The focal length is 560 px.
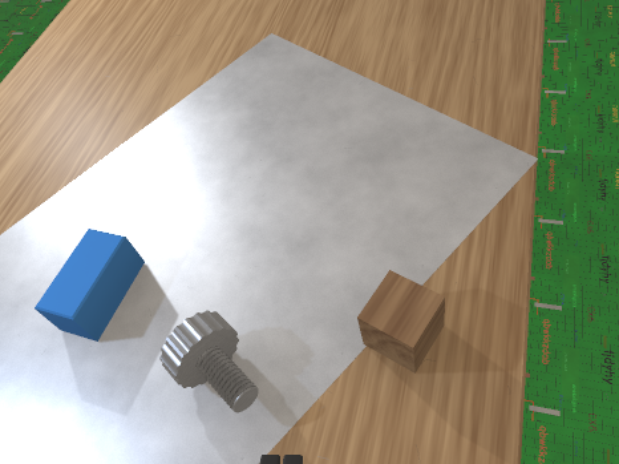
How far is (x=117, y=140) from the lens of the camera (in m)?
0.539

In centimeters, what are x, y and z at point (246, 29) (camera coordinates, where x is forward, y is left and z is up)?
(60.9, 6.9, 22.0)

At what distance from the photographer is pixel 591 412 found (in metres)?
1.126

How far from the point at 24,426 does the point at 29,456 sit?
0.023m

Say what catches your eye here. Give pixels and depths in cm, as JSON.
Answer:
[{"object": "block", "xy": [403, 321], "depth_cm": 33.5}, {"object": "bolt", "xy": [209, 359], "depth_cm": 34.9}]

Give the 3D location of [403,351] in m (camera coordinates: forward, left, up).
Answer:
(0.338, -0.056, -0.072)

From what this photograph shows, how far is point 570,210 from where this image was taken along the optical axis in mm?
1406

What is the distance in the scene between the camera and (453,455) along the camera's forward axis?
323mm

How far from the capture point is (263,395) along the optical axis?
1.195ft

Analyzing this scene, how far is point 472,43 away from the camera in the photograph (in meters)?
0.529

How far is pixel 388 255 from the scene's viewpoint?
40.8 centimetres

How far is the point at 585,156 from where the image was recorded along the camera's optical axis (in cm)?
149.5

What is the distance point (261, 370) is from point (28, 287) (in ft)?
0.697
